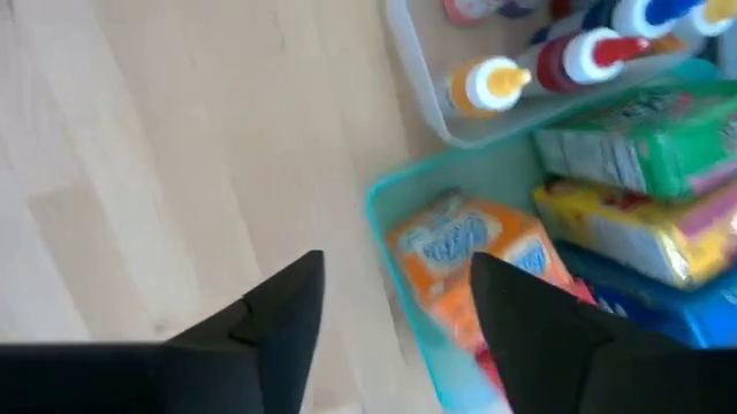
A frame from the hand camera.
[request] Give your best guess for how wide the small yellow bottle located at (479, 91) is. Reply in plain English.
[reply] 3.2 cm or so.
[request] What distance separates the yellow box located at (671, 240) from the camera? Reply in plain English.
[reply] I'd say 19.9 cm.
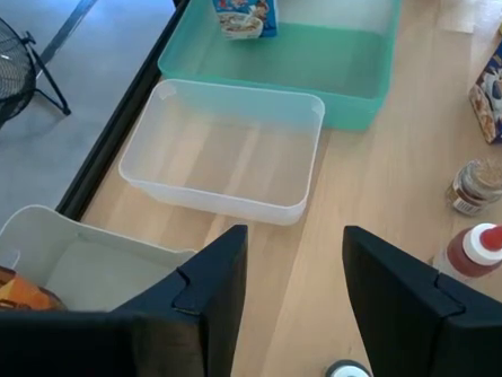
[request] Give your best guess for how wide the spice jar located at (478, 186) is. Reply in plain English.
[reply] 3.9 cm or so.
[request] What distance separates the small bottle located at (476, 252) from the camera? Reply in plain English.
[reply] I'd say 25.7 cm.
